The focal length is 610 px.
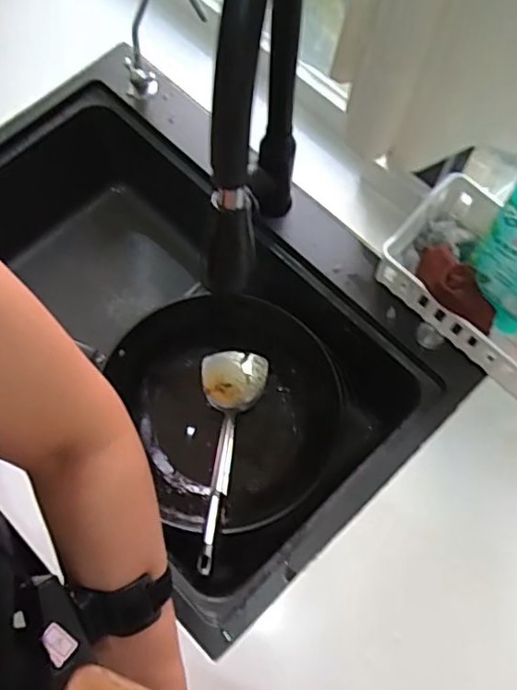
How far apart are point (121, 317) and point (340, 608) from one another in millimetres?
563

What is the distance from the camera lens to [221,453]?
0.84 meters

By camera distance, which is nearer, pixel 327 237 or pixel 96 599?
pixel 96 599

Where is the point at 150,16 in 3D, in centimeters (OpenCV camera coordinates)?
(-18.1, -55.0, 104.7)

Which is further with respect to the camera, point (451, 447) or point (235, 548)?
point (235, 548)

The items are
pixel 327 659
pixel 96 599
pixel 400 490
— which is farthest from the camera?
pixel 400 490

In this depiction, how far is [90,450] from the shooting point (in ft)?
1.24

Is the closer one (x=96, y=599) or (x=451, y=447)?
(x=96, y=599)

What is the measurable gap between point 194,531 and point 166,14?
2.668 feet

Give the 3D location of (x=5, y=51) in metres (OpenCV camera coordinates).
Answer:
(-0.474, -0.547, 1.156)

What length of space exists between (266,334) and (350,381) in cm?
13.6

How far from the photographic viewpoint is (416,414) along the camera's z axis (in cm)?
69.1

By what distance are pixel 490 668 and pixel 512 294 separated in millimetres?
382

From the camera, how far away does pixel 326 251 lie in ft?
2.58

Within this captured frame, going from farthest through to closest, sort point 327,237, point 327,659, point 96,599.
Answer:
1. point 327,237
2. point 327,659
3. point 96,599

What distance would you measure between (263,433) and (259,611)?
288 millimetres

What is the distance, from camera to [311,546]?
629 mm

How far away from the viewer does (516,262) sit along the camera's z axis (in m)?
0.62

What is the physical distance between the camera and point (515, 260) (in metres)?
0.62

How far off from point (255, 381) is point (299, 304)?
137mm

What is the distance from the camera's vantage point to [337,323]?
0.79m

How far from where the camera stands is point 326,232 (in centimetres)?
80.0

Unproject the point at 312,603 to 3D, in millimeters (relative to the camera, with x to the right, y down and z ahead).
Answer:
(55, 264, 607)
